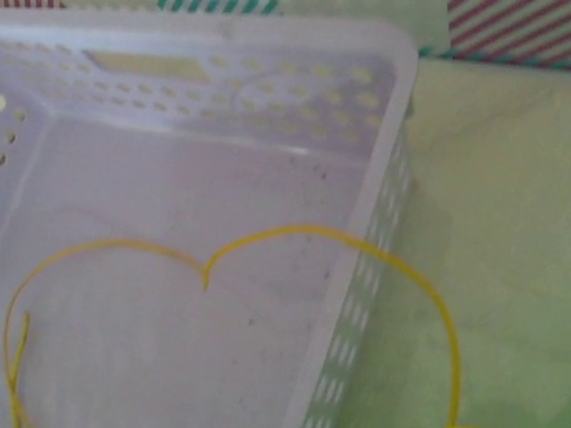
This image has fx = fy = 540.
<question>ok so the spot at pixel column 123, row 335 and the spot at pixel column 396, row 127, which one is further away from the camera in this shot
a. the spot at pixel column 123, row 335
b. the spot at pixel column 396, row 127</question>
<answer>a</answer>
<question>ok so the spot at pixel column 114, row 191 and the spot at pixel column 218, row 286, which one is further away from the camera in this shot
a. the spot at pixel column 218, row 286
b. the spot at pixel column 114, row 191</question>
<answer>b</answer>
<question>ok so the spot at pixel column 0, row 336 and the spot at pixel column 259, row 63, which one is further away from the camera in this shot
a. the spot at pixel column 0, row 336
b. the spot at pixel column 259, row 63</question>
<answer>a</answer>
<question>Quick check: how far is the spot at pixel column 218, row 286 from the spot at pixel column 114, row 191?
a. 48 mm
b. 90 mm
c. 168 mm</question>
<answer>b</answer>
<question>What distance is there between the spot at pixel column 123, row 335 and the spot at pixel column 0, row 336?
a. 622 mm
b. 166 mm
c. 321 mm
d. 85 mm</question>
<answer>d</answer>
